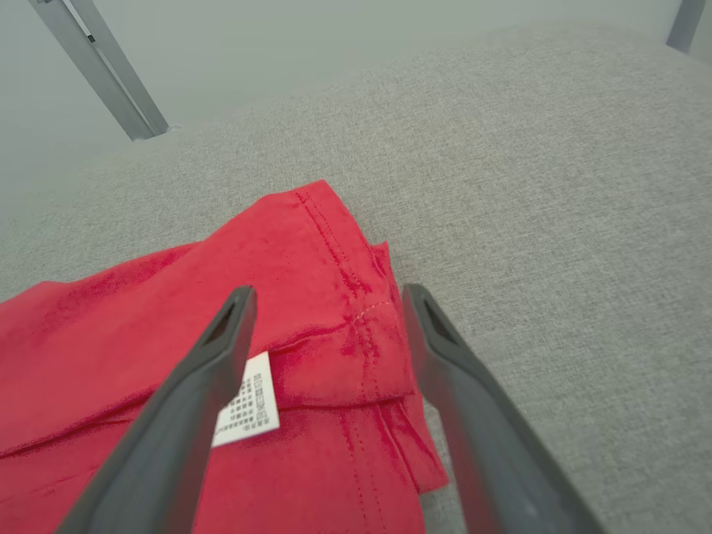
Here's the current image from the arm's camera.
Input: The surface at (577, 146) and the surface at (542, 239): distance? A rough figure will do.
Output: About 8 centimeters
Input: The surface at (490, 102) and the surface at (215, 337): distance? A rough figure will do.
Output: About 25 centimeters
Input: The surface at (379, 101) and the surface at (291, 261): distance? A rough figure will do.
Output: About 18 centimeters
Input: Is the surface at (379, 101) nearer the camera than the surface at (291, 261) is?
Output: No
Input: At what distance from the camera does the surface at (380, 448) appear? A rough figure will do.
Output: About 13 centimeters
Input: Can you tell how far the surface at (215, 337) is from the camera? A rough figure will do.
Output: About 9 centimeters
